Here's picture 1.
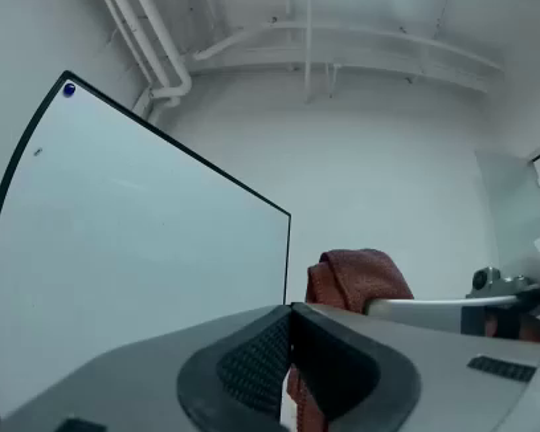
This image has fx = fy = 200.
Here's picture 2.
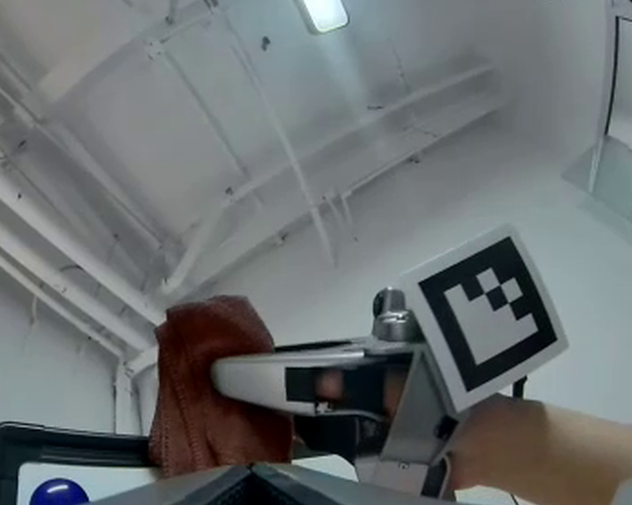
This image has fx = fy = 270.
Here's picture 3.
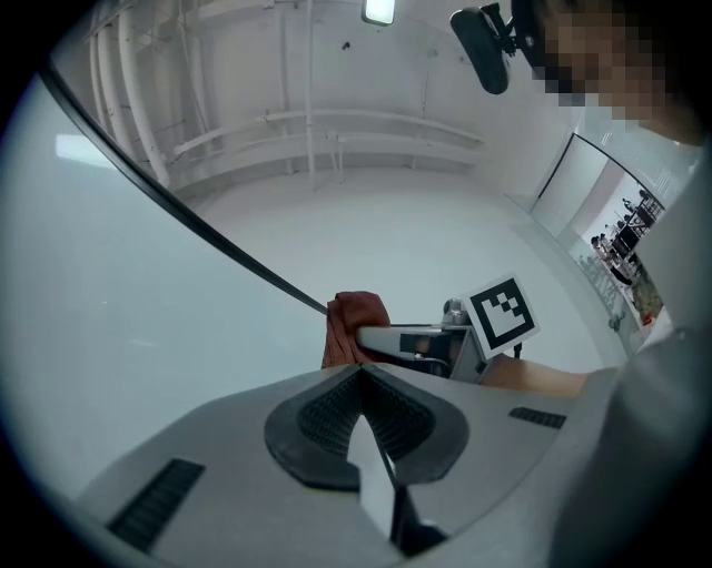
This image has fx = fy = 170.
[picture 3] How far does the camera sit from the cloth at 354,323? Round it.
Roughly 0.2 m.
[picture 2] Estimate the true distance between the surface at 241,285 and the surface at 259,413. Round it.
Roughly 2.0 m.
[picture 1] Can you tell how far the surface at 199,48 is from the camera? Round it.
Roughly 1.7 m.
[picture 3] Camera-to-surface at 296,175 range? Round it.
Roughly 1.5 m.
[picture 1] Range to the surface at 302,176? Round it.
Roughly 1.6 m.
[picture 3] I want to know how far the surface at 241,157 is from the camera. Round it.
Roughly 1.1 m.
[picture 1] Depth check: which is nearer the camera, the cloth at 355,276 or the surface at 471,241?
The cloth at 355,276.
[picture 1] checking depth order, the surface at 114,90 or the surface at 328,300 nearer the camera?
The surface at 328,300.
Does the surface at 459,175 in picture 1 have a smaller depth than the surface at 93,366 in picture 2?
No.
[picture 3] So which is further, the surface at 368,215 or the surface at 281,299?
The surface at 368,215.
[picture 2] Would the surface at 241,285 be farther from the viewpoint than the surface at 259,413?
Yes.
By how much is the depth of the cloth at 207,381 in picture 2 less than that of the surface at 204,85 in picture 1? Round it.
1.9 m.
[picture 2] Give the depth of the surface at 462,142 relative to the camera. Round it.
Roughly 2.6 m.
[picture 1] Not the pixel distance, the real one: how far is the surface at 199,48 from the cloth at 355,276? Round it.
Roughly 2.5 m.
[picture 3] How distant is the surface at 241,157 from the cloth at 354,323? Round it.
Roughly 1.8 m.
